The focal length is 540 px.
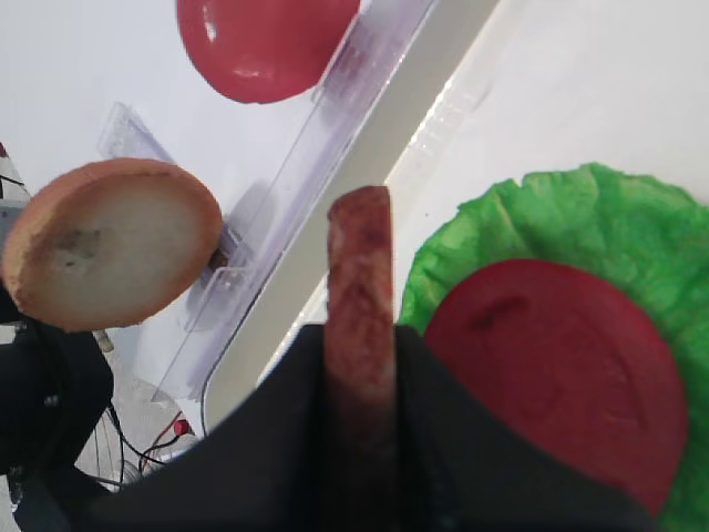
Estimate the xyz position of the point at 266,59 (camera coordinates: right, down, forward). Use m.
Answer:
(-0.036, -0.076, 0.216)

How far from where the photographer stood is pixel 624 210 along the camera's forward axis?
0.154 m

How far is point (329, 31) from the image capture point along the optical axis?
0.735 feet

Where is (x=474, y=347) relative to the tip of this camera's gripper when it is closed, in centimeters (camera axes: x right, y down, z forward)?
(3.7, -0.2, 4.9)

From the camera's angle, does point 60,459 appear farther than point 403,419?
Yes

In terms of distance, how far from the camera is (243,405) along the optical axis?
84mm

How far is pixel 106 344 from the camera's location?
1.294ft

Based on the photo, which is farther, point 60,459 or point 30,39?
point 30,39

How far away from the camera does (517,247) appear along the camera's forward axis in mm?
172

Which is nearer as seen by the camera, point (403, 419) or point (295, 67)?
point (403, 419)

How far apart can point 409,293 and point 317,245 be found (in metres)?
0.055

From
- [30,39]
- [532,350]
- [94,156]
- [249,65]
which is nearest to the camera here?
[532,350]

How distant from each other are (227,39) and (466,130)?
9.6 centimetres

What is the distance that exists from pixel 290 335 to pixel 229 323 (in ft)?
0.117

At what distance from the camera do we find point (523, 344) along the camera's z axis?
0.523ft

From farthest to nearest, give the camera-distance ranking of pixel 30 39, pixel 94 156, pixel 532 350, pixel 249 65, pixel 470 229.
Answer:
pixel 30 39 > pixel 94 156 > pixel 249 65 > pixel 470 229 > pixel 532 350

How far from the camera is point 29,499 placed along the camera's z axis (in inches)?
15.95

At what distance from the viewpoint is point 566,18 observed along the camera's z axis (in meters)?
0.189

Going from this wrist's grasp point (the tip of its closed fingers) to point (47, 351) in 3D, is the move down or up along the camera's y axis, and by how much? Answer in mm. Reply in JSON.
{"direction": "down", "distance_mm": 41}

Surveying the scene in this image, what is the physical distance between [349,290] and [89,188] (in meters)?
0.167

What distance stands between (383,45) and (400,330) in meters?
0.161

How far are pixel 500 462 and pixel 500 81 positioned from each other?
165mm

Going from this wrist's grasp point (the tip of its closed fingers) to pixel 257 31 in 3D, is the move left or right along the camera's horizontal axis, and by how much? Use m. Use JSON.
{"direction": "left", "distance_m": 0.038}

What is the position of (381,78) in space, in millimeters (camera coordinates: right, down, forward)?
(10, -75, 237)

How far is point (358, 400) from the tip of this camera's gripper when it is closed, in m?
0.028

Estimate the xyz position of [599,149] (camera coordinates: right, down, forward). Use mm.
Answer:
(80, -33, 180)

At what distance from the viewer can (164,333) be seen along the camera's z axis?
1.075 feet
